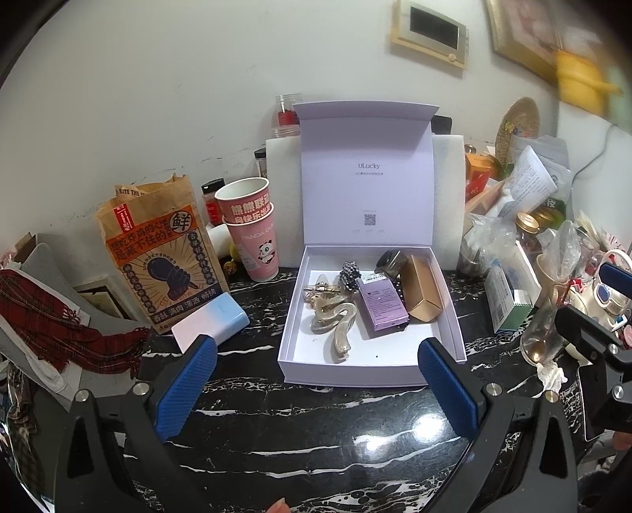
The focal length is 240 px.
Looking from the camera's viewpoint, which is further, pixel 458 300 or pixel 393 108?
pixel 458 300

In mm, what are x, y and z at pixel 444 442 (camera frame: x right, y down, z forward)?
(154, 209, 201)

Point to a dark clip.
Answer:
[391, 261]

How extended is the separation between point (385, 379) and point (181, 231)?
0.335m

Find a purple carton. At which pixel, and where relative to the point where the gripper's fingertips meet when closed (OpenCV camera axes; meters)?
[381, 306], offset (0.094, 0.021, 0.199)

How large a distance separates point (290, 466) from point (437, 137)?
0.518 m

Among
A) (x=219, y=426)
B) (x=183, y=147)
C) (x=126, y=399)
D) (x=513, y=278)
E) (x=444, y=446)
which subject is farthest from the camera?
(x=183, y=147)

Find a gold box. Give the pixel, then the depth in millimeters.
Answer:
(423, 294), 315 millimeters

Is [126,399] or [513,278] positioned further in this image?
[513,278]

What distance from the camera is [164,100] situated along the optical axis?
1.322ft

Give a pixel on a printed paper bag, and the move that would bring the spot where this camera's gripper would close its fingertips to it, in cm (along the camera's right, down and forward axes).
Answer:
(164,253), offset (-22.0, -5.5, 17.5)

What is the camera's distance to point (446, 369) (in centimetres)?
8.0

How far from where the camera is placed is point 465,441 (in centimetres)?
19.3

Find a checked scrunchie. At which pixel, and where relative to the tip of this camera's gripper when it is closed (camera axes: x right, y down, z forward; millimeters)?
(350,272), offset (56, -26, 241)

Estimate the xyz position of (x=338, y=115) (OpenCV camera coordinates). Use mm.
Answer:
(39, -250, 343)

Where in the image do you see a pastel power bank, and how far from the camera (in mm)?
(211, 322), 341 mm

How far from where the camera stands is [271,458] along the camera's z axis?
0.213m

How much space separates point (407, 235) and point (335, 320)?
0.629 ft

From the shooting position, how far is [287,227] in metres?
0.430

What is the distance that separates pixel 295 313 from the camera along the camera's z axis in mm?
339

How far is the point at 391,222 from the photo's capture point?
0.389m

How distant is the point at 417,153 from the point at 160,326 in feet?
1.719

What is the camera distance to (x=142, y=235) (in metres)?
0.272
